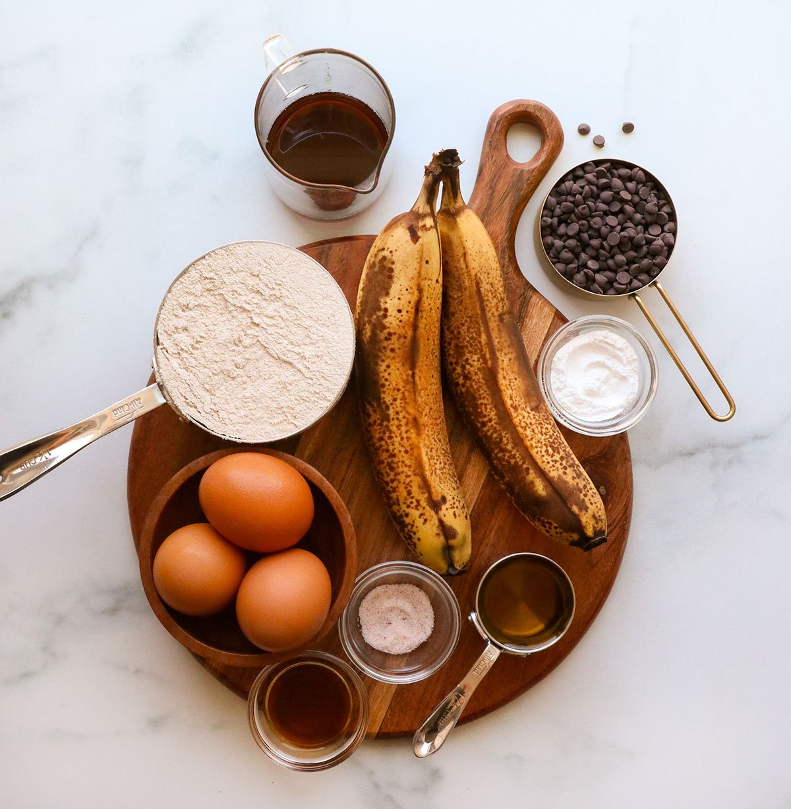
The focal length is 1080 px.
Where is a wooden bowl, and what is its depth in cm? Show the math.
Pixel: (225, 623)
Edge pixels: (144, 586), (354, 534)
Apparent size = √((354 - 144)² + (586 - 534)²) = 216 px
True size ≈ 10.4 cm
Depth = focal length × true size / apparent size = 1080 × 10.4 / 216 = 52.0 cm
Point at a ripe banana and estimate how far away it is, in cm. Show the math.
Pixel: (410, 384)
Edge pixels: (426, 171), (432, 569)
Apparent size = √((432 - 426)² + (569 - 171)²) = 398 px
True size ≈ 19.4 cm
Depth = focal length × true size / apparent size = 1080 × 19.4 / 398 = 52.6 cm
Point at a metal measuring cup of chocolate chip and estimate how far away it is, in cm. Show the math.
Pixel: (616, 245)
Edge pixels: (570, 170), (728, 418)
Apparent size = √((728 - 570)² + (418 - 170)²) = 294 px
True size ≈ 15.3 cm
Depth = focal length × true size / apparent size = 1080 × 15.3 / 294 = 56.2 cm
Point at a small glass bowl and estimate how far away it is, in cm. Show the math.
Pixel: (426, 648)
Edge pixels: (372, 676), (433, 571)
Apparent size = √((433 - 372)² + (676 - 571)²) = 121 px
True size ≈ 6.1 cm
Depth = focal length × true size / apparent size = 1080 × 6.1 / 121 = 54.4 cm
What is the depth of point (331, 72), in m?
0.560
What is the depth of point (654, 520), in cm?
59.2
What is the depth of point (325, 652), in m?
0.541
